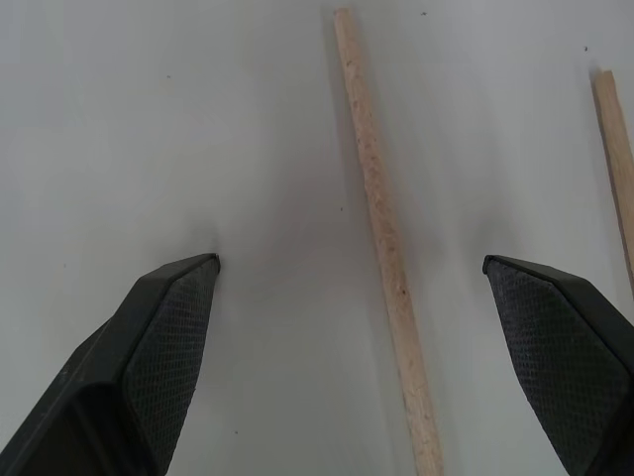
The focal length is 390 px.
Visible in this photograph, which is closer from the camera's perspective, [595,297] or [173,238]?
[595,297]

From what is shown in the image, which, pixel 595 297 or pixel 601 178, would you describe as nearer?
pixel 595 297

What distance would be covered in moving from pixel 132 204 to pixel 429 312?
0.084 meters

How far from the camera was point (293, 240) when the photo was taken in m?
0.104

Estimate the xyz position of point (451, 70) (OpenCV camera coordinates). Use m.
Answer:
(0.039, -0.049, 0.112)

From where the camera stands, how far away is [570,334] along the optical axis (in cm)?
6.8

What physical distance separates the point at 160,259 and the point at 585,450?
97mm

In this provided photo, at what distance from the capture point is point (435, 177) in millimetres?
110

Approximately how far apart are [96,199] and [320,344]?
69 millimetres

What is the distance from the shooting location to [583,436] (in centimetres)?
6.4

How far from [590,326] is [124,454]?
78 mm

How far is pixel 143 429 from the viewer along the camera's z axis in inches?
2.41

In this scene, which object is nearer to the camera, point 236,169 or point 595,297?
point 595,297

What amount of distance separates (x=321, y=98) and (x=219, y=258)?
0.168ft

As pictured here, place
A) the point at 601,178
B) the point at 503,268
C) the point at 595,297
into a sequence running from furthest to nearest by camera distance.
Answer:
the point at 601,178 → the point at 503,268 → the point at 595,297

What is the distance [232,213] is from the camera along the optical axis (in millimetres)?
103

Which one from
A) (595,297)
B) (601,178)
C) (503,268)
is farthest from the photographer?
(601,178)

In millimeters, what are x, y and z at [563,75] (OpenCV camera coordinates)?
(75, -50, 118)

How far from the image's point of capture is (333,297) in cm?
10.5

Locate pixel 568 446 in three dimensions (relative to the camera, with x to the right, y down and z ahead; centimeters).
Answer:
(4.5, 3.7, 6.9)

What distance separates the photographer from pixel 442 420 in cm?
10.7

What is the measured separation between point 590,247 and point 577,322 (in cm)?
6.6

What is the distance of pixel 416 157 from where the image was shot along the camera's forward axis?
0.359 feet
